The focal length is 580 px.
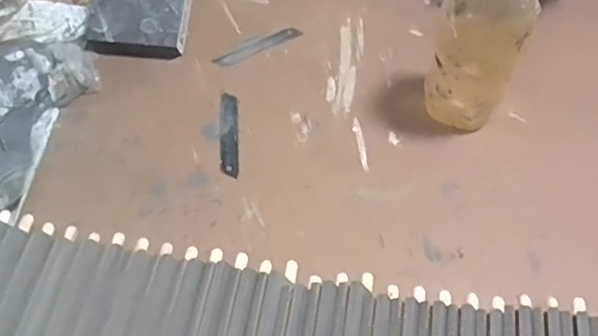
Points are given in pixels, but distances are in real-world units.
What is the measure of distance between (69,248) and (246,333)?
0.139 metres

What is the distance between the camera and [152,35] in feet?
1.974

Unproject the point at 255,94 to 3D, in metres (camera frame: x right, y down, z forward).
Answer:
(-0.045, -0.074, 0.593)

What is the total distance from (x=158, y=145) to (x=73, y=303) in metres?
0.212

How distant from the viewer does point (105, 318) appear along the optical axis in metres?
0.372

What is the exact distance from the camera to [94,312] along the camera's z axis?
1.230ft

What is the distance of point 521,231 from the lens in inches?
20.01

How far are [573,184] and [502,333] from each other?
0.232 meters

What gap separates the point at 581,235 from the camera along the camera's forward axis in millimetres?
503

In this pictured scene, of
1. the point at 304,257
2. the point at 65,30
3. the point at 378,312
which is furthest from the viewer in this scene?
the point at 65,30

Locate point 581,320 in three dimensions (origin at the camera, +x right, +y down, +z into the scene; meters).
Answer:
(0.174, 0.094, 0.358)

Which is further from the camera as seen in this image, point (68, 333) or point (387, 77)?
point (387, 77)

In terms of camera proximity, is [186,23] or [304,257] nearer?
[304,257]

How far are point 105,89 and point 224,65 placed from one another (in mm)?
124

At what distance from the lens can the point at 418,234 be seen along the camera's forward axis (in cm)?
50.5

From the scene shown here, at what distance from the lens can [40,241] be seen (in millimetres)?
400

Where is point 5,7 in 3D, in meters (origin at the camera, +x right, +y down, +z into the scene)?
(-0.302, -0.166, 0.599)

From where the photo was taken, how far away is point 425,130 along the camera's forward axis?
56.3 cm

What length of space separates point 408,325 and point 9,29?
19.67 inches

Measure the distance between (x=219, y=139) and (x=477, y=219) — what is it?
25.1 centimetres

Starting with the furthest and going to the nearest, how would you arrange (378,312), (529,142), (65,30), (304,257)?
(65,30) → (529,142) → (304,257) → (378,312)

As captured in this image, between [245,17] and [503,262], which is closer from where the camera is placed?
[503,262]

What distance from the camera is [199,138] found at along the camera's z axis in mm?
565
